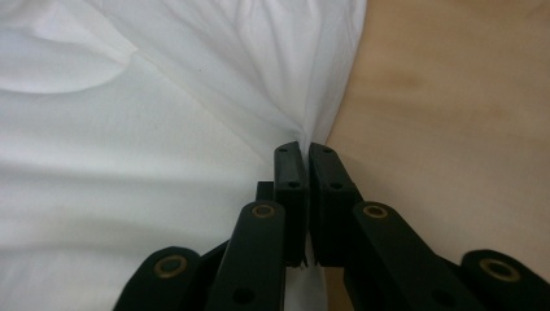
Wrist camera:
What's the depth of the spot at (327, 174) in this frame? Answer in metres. About 0.083 metres
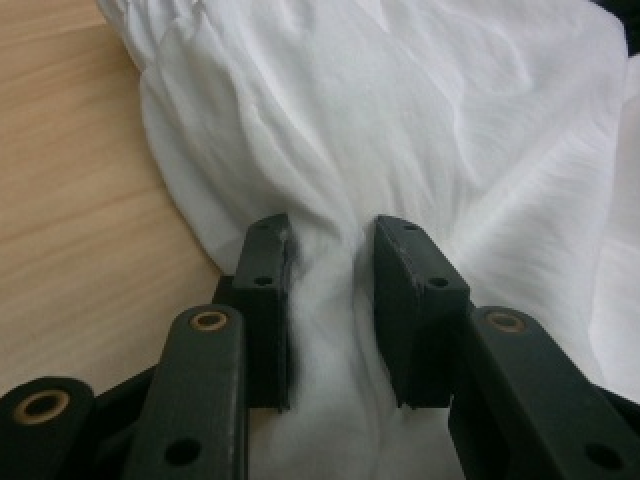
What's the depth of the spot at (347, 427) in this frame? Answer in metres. About 0.079 metres
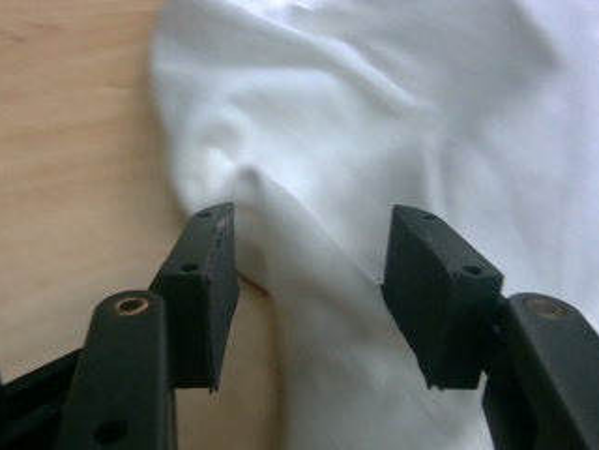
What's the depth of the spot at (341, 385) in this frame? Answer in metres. About 0.123 metres
